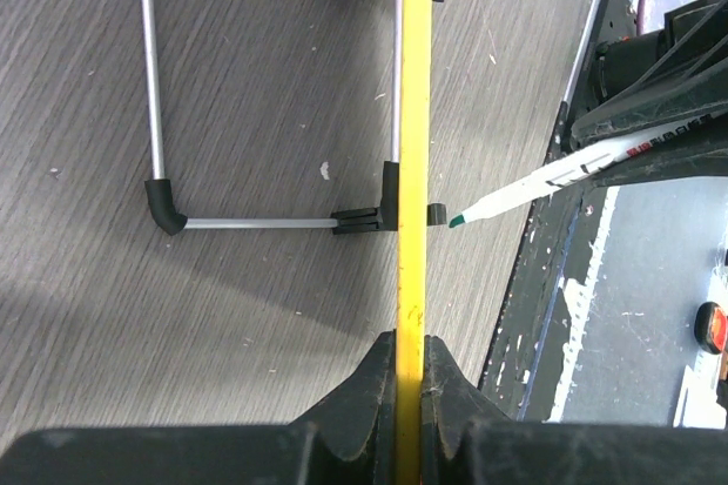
how far from the yellow strip are the gripper tips right now
No need to be exact. Tell me briefly.
Answer:
Something like 0.07 m.
